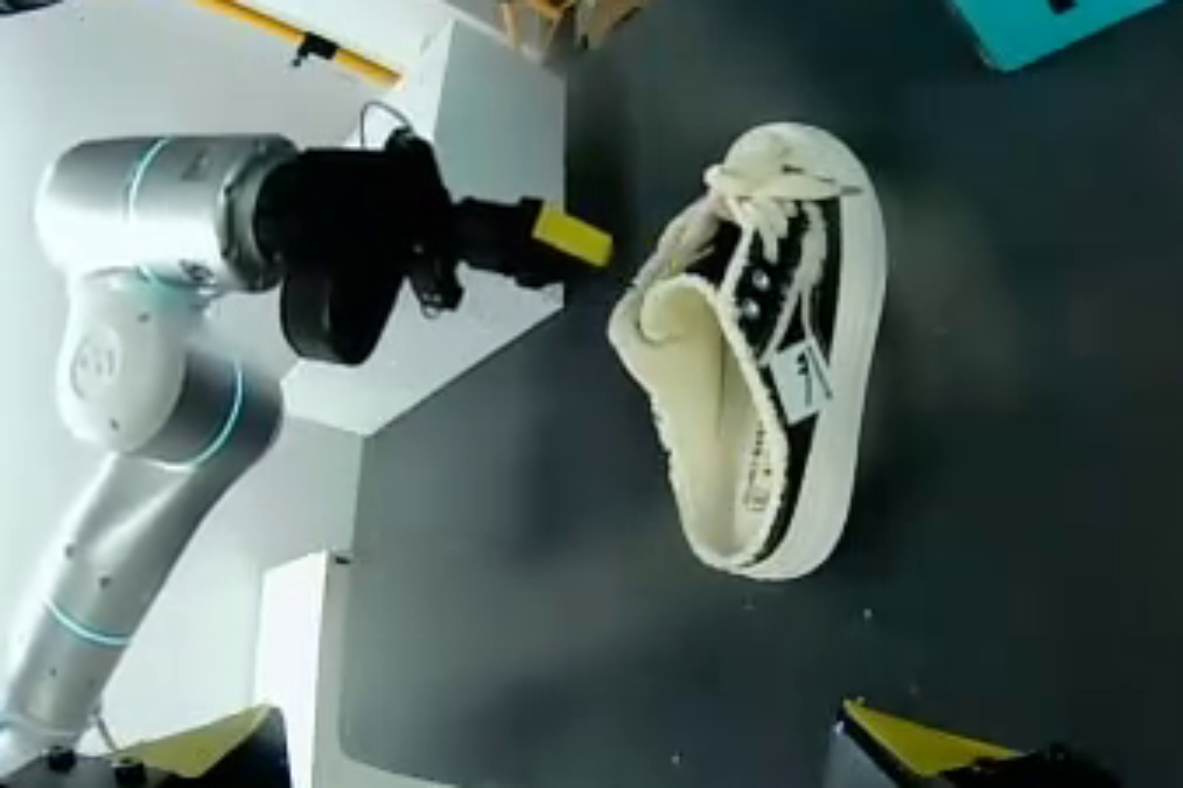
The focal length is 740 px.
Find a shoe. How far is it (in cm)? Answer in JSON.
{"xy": [743, 327], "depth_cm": 31.8}
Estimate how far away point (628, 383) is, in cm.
51.5
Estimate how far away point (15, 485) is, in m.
1.288
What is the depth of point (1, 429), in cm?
128.0
